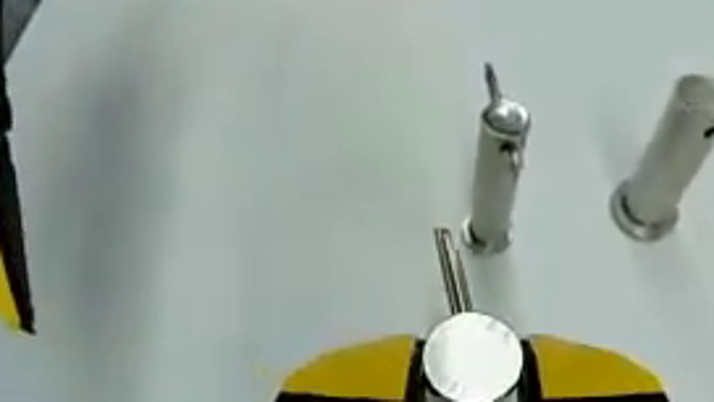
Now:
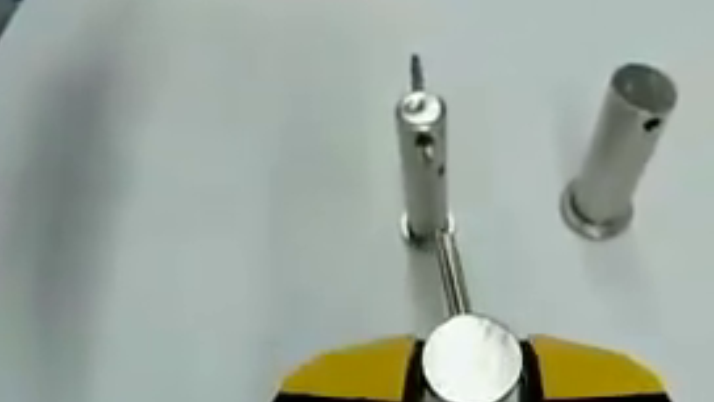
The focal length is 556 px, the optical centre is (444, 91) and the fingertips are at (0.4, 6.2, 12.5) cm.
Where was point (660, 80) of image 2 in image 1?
out of view
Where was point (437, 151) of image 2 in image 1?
[519, 157]
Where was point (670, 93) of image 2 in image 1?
out of view
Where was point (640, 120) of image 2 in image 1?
[701, 128]
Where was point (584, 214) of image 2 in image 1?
[634, 215]
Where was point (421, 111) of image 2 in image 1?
[510, 120]
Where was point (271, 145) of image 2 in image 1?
[322, 149]
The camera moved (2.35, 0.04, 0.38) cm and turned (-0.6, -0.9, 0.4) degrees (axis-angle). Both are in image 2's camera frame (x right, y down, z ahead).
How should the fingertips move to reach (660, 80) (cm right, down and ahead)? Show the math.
In image 1: out of view, so can't triangulate
Depth by eye ≈ 14.8 cm
Right of the camera ≈ 6.1 cm
Down from the camera ≈ -0.3 cm
From the fingertips = (right, down, depth) - fingertips = (6.1, -0.3, 14.8) - (0.4, 6.2, 12.5) = (5.7, -6.5, 2.3) cm
Would closing now pinch that exact spot? no
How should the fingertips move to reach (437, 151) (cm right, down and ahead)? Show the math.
In image 1: (519, 157)
Lens distortion: small
Corrected for the turn = (519, 157) rotated by (0.6, 0.9, -0.4) degrees = (528, 151)
Shift in x = 528 - 437 = 91 px
Pixels from centre = 528 - 444 = 84 px
Depth = (focal length · move right - pixels from centre · move ahead) / shift = (556 · 2.35 - 84 · 0.38) / 91 = (1306.6 - 31.92) / 91 = 1274.68 / 91 = 14.0 cm
Right of the camera = (x - centre x) · depth / focal length = (437 - 444) · 14.0 / 556 = -0.2 cm
Down from the camera = (y - centre y) · depth / focal length = (151 - 91) · 14.0 / 556 = 1.5 cm
From the fingertips = (right, down, depth) - fingertips = (-0.2, 1.5, 14.0) - (0.4, 6.2, 12.5) = (-0.6, -4.7, 1.5) cm
Would closing now pinch that exact spot? no
